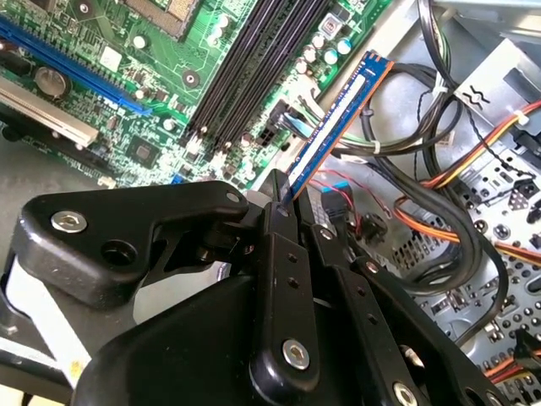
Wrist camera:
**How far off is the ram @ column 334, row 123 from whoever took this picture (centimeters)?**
Roughly 13.6cm from the viewpoint.

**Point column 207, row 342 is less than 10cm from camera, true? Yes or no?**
Yes

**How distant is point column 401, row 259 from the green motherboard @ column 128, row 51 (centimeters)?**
About 27.9cm, straight-line.

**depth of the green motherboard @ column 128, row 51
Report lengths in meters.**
About 0.224m from the camera.

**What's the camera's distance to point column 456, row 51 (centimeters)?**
That's 22.3cm.

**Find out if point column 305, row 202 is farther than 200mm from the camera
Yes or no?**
No

